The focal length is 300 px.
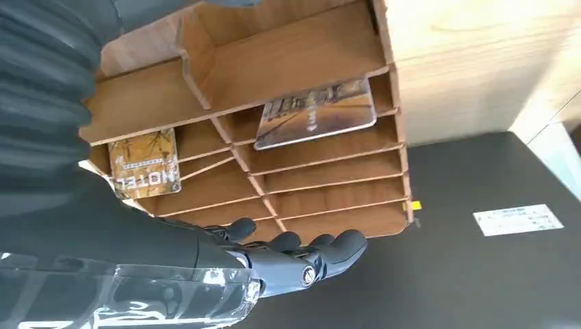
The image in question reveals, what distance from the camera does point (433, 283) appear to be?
268 millimetres

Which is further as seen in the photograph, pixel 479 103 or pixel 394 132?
pixel 479 103

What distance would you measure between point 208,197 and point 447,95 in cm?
25.8

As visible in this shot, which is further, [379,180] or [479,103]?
[479,103]

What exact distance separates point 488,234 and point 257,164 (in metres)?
0.239

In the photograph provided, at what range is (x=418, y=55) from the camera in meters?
0.252

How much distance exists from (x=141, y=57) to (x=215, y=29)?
2.22 inches

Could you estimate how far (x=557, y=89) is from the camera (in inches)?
12.26

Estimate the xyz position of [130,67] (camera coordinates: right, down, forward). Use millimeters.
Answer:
(-110, -68, 201)

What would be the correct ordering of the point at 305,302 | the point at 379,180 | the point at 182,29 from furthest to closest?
the point at 305,302
the point at 379,180
the point at 182,29

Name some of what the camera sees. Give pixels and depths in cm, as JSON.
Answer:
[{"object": "wooden rack", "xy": [240, 127], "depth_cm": 18.5}]

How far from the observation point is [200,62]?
165mm

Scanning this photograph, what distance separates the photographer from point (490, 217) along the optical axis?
0.972 feet

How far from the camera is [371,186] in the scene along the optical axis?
8.51 inches

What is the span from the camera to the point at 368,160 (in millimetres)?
198

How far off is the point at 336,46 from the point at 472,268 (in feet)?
0.780

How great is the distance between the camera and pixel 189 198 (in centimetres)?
23.9

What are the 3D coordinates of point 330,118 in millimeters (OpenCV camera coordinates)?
(17, -21, 130)
